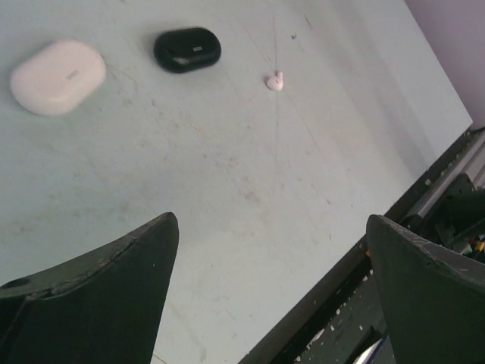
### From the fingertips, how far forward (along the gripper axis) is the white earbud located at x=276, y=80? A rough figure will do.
Roughly 233mm

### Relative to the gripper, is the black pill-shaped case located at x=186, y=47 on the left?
Yep

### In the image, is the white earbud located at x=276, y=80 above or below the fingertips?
Above

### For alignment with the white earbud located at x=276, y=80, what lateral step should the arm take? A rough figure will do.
5mm right

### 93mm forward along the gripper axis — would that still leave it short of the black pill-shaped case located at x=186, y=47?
Yep

